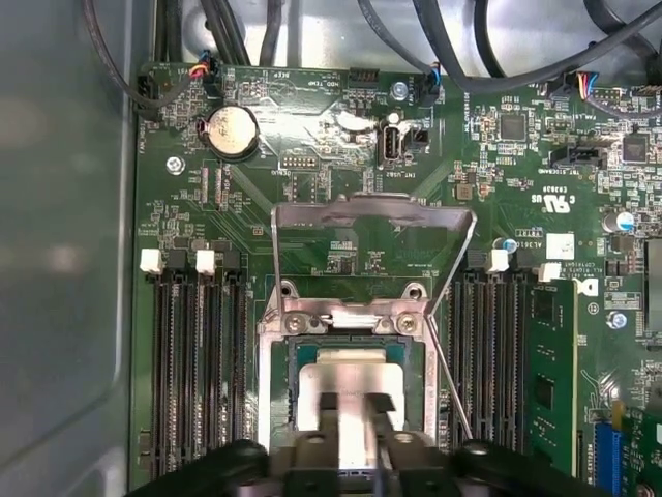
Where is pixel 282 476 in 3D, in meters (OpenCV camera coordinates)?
(-0.011, 0.053, 0.097)

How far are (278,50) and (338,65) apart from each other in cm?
2.9

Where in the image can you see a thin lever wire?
[451, 385]

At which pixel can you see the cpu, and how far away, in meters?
(345, 375), 0.168 meters

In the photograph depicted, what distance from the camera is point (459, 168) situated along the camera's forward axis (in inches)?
7.17

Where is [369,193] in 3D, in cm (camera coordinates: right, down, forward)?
(1.8, -2.7, 17.9)

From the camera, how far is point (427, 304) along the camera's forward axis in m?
0.176

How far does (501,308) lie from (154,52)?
0.633 feet

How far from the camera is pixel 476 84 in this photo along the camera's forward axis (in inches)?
6.64

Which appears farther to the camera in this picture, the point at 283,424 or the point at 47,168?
the point at 283,424

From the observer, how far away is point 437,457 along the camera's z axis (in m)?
0.100

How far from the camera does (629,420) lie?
0.168m

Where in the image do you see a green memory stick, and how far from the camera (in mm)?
(548, 373), 162 mm

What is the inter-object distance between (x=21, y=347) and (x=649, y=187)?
0.250m

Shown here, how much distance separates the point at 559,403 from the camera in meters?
0.155

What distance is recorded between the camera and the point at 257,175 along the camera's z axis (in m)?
0.176

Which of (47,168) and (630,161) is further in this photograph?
(630,161)

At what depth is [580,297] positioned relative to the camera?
185 millimetres

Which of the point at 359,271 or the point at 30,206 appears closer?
the point at 30,206

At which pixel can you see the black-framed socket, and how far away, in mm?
(293, 385), 170 mm

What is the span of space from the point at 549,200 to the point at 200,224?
15.5 cm
